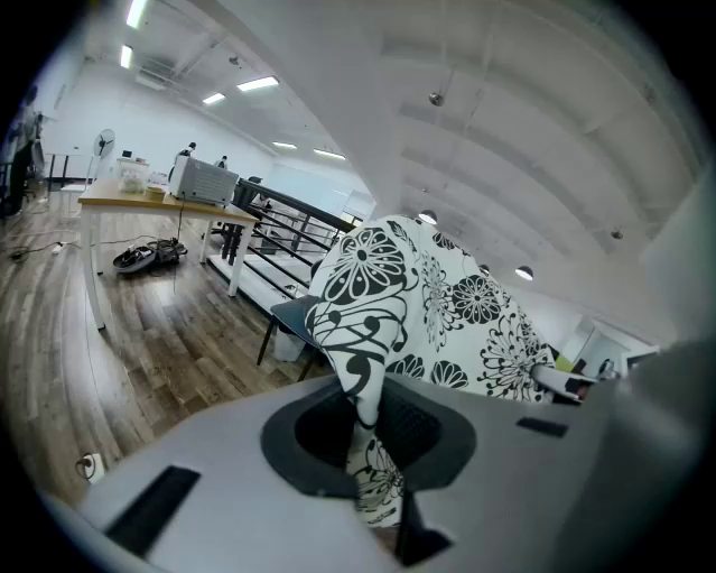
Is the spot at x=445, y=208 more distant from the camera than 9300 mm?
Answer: nope
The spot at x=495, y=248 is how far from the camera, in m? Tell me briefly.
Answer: The spot at x=495, y=248 is at a depth of 4.966 m.
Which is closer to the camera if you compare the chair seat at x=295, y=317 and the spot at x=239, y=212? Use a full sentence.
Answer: Comparing how far the chair seat at x=295, y=317 and the spot at x=239, y=212 are from the camera, the nearer is the chair seat at x=295, y=317.
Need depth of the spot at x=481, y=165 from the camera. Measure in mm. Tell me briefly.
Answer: The spot at x=481, y=165 sits 2665 mm from the camera.
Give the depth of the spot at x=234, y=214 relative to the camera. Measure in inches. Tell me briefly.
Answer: The spot at x=234, y=214 is at a depth of 40.2 in.
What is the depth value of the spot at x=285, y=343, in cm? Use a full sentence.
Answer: From the viewpoint of this photo, the spot at x=285, y=343 is 104.5 cm away.
